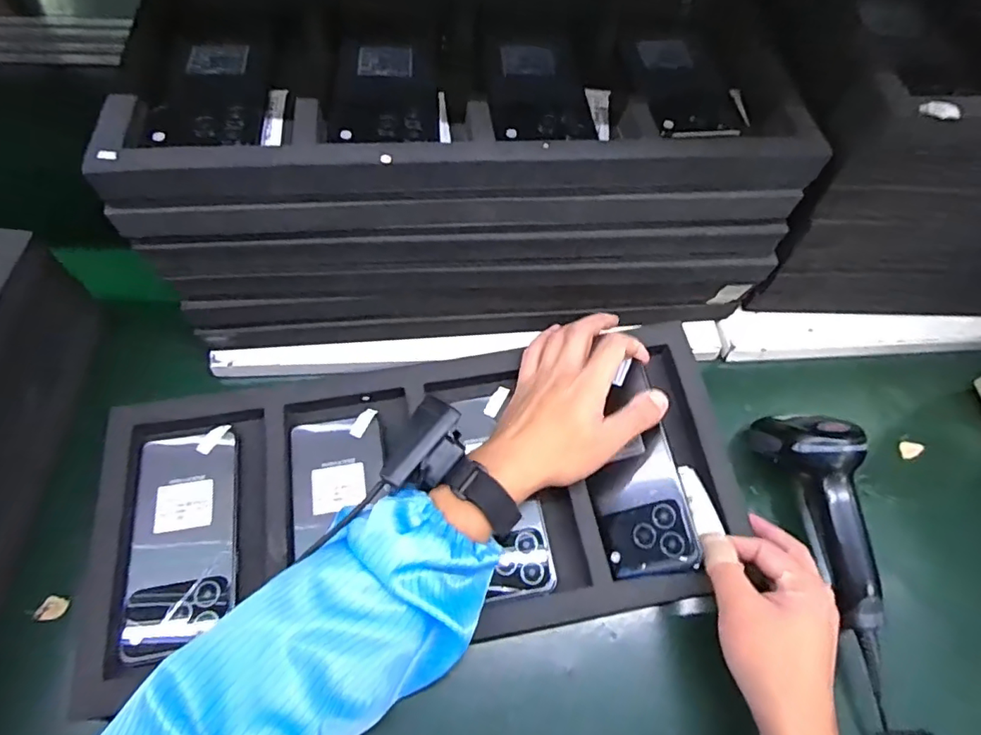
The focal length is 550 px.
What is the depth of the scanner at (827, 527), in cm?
44.9
